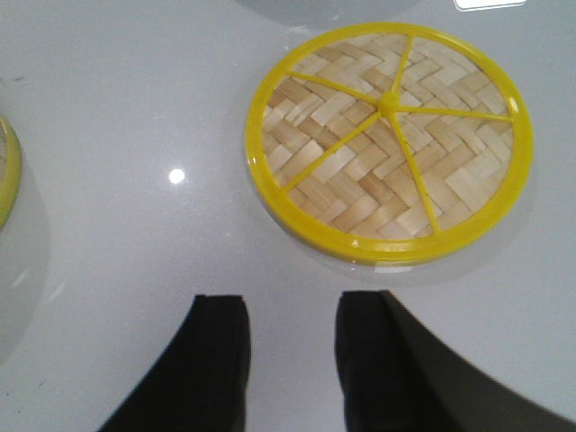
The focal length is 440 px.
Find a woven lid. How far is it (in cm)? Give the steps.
Pixel: (389, 134)
Opposite edges: (246, 144), (531, 144)
Size in pixels = 531 - 246 = 285 px
True size ≈ 21.7 cm
Distance = focal length * true size / size in pixels = 440 * 21.7 / 285 = 33.5 cm
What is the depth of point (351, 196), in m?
0.318
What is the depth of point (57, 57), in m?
0.430
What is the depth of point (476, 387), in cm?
7.4
